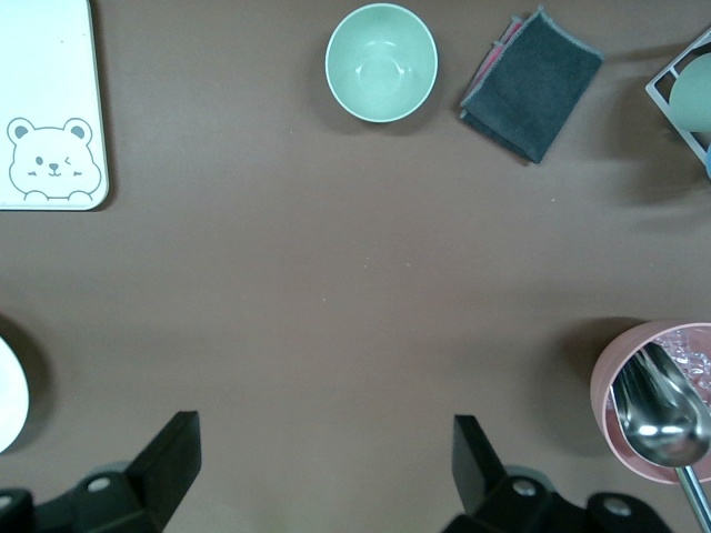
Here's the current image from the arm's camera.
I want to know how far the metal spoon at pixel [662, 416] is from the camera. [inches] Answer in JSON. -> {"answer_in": 19.8}
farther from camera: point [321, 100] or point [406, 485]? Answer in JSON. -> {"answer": "point [406, 485]"}
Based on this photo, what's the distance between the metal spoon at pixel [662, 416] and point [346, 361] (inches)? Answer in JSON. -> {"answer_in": 15.2}
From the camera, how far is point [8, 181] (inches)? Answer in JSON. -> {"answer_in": 21.1}
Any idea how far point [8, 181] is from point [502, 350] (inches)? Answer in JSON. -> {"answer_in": 26.3}
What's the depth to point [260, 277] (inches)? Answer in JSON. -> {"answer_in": 21.8}
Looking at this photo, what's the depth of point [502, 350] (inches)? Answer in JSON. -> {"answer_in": 22.3}
